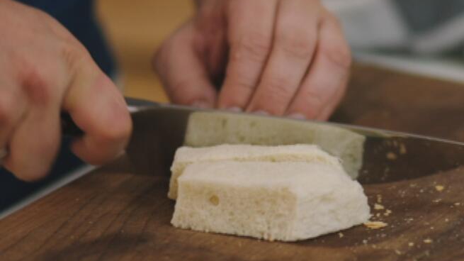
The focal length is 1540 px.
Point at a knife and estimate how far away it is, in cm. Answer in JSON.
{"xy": [267, 129], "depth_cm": 76.9}
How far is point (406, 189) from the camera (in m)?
0.754
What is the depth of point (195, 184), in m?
0.716
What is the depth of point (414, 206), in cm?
73.5
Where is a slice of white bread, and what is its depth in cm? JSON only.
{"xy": [268, 199], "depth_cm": 70.2}
